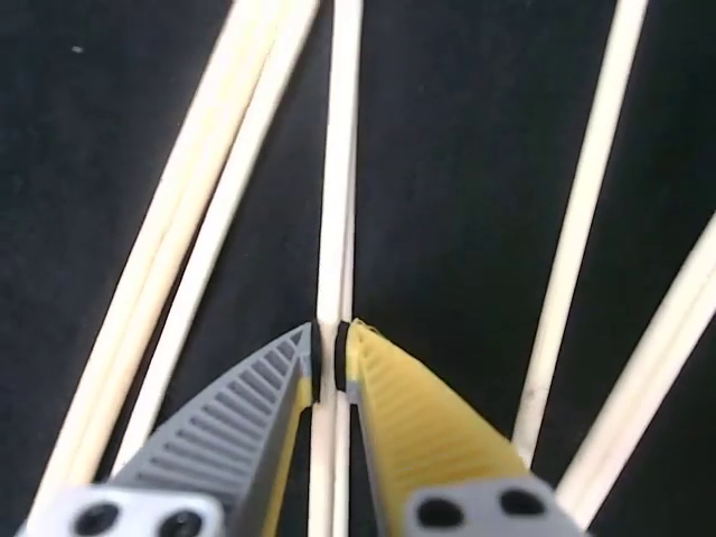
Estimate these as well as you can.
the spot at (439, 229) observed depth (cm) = 12.7
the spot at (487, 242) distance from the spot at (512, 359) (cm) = 3.1
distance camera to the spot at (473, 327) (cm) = 13.1
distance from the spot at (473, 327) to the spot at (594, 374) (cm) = 3.2
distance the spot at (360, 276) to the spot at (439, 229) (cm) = 2.3
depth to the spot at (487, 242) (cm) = 12.6
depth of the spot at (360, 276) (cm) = 13.2
